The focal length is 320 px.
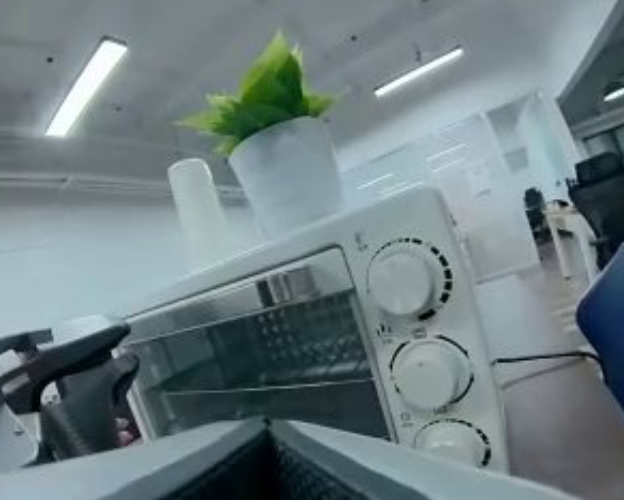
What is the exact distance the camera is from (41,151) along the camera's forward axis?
2781 mm

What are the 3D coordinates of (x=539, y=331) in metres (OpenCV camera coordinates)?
(0.399, 0.137, 0.508)

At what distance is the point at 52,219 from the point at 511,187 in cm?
576.0

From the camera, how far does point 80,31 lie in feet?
7.306

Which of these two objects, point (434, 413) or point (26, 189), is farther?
point (26, 189)

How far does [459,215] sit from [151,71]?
4.335 meters

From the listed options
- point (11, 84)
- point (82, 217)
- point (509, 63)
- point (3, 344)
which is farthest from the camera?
point (509, 63)

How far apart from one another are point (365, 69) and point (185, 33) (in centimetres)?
272.2

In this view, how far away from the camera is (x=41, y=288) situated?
2723 mm

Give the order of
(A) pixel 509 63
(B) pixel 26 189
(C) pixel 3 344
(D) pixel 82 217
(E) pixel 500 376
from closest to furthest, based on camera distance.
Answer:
(C) pixel 3 344
(E) pixel 500 376
(B) pixel 26 189
(D) pixel 82 217
(A) pixel 509 63

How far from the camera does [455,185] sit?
4420 mm

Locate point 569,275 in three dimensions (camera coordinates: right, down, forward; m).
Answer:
(2.534, 0.226, 2.809)

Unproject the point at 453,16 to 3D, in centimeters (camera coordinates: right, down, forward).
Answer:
(201.8, -320.2, 384.8)

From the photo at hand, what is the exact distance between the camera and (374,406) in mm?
243

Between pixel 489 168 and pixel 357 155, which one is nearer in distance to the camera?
pixel 489 168

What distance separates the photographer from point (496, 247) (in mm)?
4136

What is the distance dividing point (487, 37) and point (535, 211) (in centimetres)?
248.7

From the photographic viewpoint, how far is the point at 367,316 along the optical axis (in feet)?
0.694

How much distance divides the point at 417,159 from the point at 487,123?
1124 mm

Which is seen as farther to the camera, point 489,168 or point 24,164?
point 489,168

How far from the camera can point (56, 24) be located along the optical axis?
79.42 inches

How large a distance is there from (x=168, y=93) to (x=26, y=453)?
450.4 cm

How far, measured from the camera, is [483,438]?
0.185 meters
